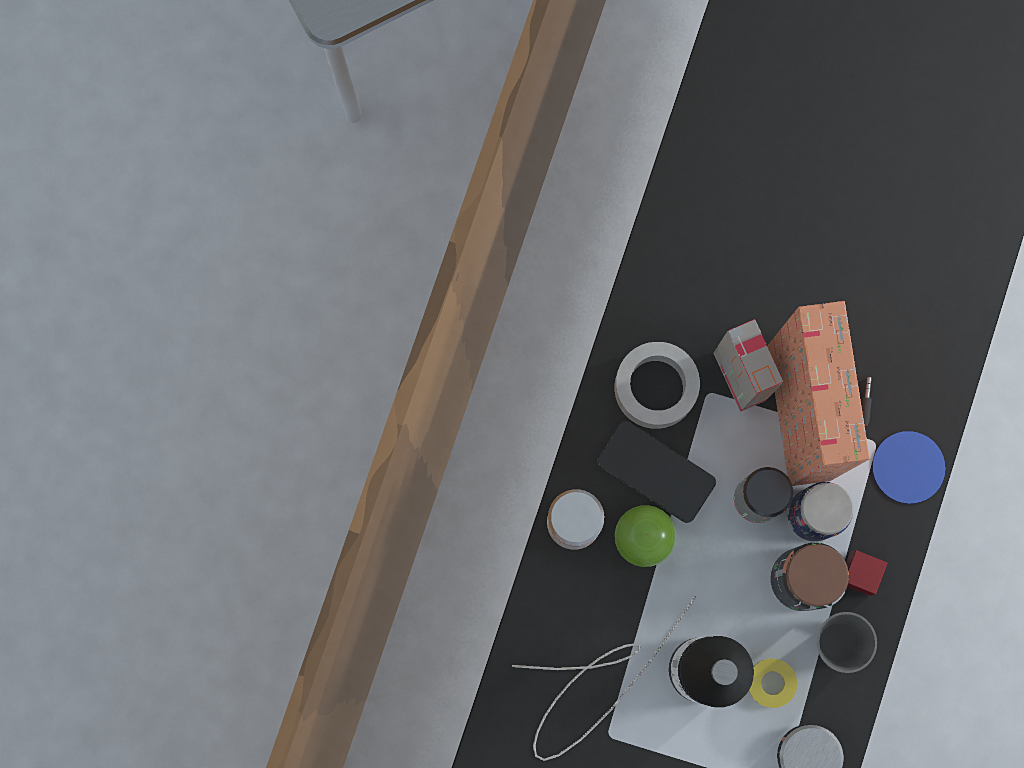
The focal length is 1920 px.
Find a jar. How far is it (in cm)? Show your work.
Position in the image: (810, 577)
Edge pixels: (801, 545), (817, 609)
Span in the image = √((817 − 801)² + (609 − 545)²) = 66 px
Physical span ≈ 8.4 cm
Distance from the camera = focal length × physical span / span in the image = 1920 × 8.4 / 66 = 244.4 cm
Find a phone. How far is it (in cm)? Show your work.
Position in the image: (656, 471)
Edge pixels: (609, 441), (704, 502)
Span in the image = √((704 − 609)² + (502 − 441)²) = 113 px
Physical span ≈ 15.5 cm
Distance from the camera = focal length × physical span / span in the image = 1920 × 15.5 / 113 = 263.4 cm
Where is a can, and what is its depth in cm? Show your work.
Position in the image: (763, 495)
Edge pixels: (750, 475), (776, 515)
Span in the image = √((776 − 750)² + (515 − 475)²) = 48 px
Physical span ≈ 6.2 cm
Distance from the camera = focal length × physical span / span in the image = 1920 × 6.2 / 48 = 248.0 cm
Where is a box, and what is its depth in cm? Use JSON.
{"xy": [818, 395], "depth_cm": 234.6}
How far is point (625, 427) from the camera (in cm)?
263.8
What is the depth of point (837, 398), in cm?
234.6
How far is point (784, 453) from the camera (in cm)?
263.5
